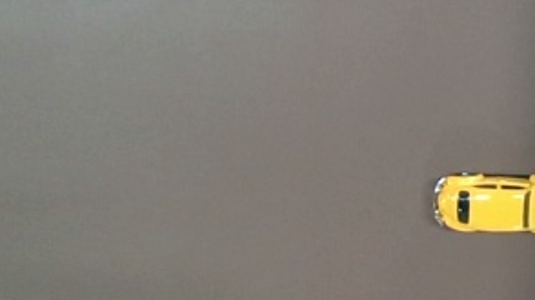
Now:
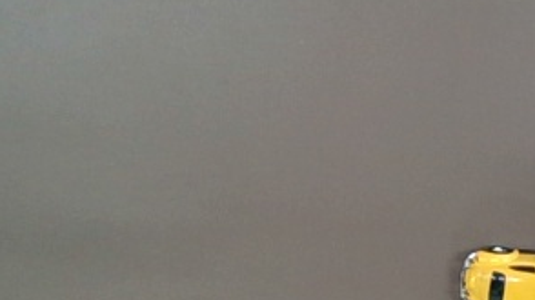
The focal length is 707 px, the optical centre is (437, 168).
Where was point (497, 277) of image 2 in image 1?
[463, 196]
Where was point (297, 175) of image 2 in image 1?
[289, 120]
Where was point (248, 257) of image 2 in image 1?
[251, 195]
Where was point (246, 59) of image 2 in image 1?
[239, 22]
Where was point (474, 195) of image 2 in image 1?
[442, 128]
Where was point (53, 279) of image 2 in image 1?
[88, 224]
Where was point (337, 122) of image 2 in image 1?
[320, 71]
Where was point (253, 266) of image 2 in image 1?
[257, 202]
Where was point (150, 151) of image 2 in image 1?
[163, 107]
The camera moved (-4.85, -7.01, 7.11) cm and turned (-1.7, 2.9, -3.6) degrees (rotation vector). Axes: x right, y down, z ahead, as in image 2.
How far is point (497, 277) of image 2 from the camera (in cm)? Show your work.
Match in image 1: (463, 196)
Lens distortion: small
With the camera's turn undone = (463, 196) rotated by (1.7, -2.9, 3.6) degrees = (426, 175)
Parallax in y = 175 - 277 = -102 px
Pixels from centre = 175 - 168 = 7 px
Depth = (focal length * move down - pixels from centre * move ahead) / parallax = (707 * (-7.01) - 7 * 7.11) / (-102) = (-4956.07 - 49.77) / (-102) = -5005.84 / (-102) = 49.1 cm
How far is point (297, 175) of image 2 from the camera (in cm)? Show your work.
Match in image 1: (289, 120)
Lens distortion: small
With the camera's turn undone = (289, 120) rotated by (1.7, -2.9, 3.6) degrees = (255, 88)
Parallax in y = 88 - 175 = -87 px
Pixels from centre = 88 - 168 = -80 px
Depth = (focal length * move down - pixels from centre * move ahead) / parallax = (707 * (-7.01) - (-80) * 7.11) / (-87) = (-4956.07 - (-568.8)) / (-87) = -4387.27 / (-87) = 50.4 cm
